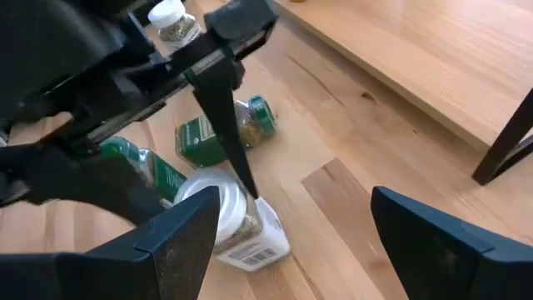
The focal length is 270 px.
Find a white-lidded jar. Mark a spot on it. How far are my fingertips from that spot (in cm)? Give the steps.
Where the fingertips would meet: at (297, 197), depth ≈ 10.9 cm
White-lidded jar: at (178, 27), depth ≈ 33.3 cm
Forward = object depth - fingertip depth = 33.3 - 10.9 = 22.4 cm
Right of the fingertips ≈ -12.6 cm
Down from the fingertips ≈ -17.2 cm
Total distance = √(forward² + right² + down²) = √(22.4² + (-12.6)² + (-17.2)²) = 30.9 cm
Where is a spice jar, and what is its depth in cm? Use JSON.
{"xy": [252, 245], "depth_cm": 18.6}
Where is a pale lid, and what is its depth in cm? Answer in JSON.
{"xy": [210, 176], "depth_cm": 16.8}
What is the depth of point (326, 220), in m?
0.24
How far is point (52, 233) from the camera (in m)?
0.34
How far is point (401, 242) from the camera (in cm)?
8.5
